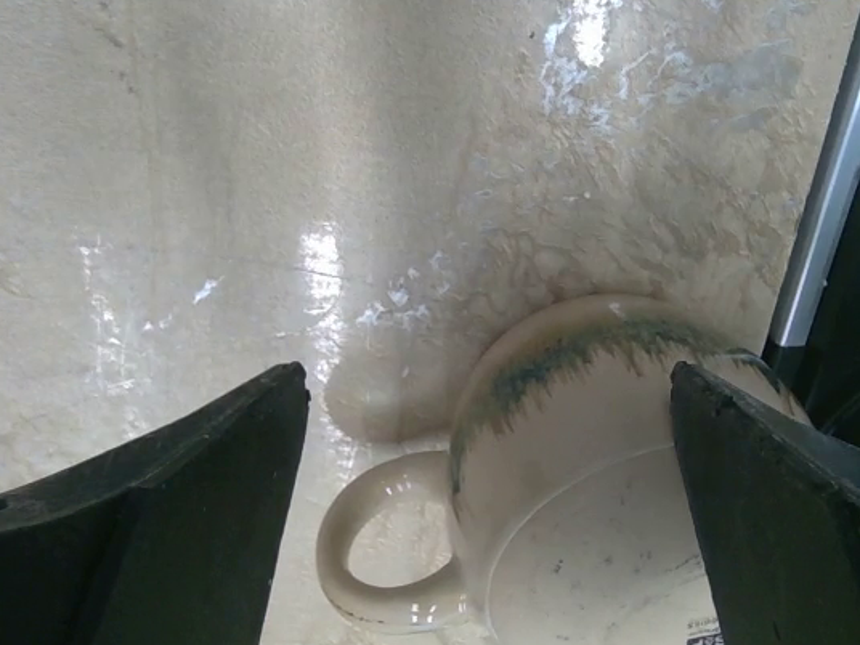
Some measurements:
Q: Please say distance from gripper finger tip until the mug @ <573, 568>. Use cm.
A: 4.1
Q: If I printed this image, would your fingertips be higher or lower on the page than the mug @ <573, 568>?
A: higher
